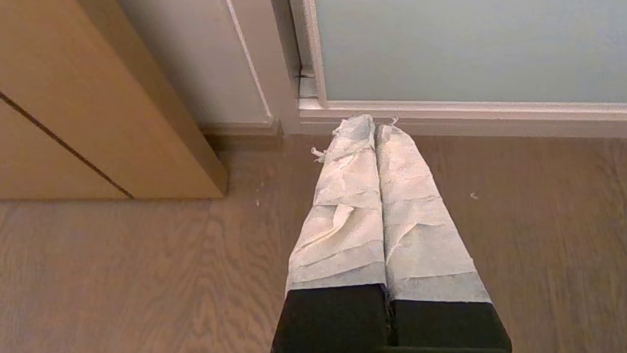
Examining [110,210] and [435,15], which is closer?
[435,15]

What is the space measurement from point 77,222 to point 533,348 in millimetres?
762

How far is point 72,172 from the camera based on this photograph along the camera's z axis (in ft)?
2.20

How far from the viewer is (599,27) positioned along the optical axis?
1.838 feet

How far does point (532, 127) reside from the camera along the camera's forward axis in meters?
0.77

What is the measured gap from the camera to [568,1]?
0.52 meters

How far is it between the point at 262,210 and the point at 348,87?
0.826 ft

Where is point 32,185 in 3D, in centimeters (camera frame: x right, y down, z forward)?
(-44.2, 1.3, 72.4)

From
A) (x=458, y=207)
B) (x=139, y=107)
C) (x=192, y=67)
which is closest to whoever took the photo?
(x=139, y=107)

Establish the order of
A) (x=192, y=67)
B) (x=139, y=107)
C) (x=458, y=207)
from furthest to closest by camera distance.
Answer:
1. (x=458, y=207)
2. (x=192, y=67)
3. (x=139, y=107)

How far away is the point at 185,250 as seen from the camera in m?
0.77

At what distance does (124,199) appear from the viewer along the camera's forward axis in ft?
2.65

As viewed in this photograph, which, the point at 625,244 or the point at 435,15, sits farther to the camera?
the point at 625,244

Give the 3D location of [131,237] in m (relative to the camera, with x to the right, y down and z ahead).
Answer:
(-0.308, 0.102, 0.783)

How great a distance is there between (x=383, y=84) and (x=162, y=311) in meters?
0.50

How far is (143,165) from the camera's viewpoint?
640 mm

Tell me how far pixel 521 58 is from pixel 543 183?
241 mm

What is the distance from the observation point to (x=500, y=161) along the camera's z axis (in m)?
0.78

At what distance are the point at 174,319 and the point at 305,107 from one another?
0.40 m

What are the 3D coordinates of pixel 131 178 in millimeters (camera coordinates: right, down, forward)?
(-270, 2, 686)

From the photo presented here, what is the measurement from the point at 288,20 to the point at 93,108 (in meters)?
0.27

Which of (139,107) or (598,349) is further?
(598,349)

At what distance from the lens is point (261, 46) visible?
0.59 metres
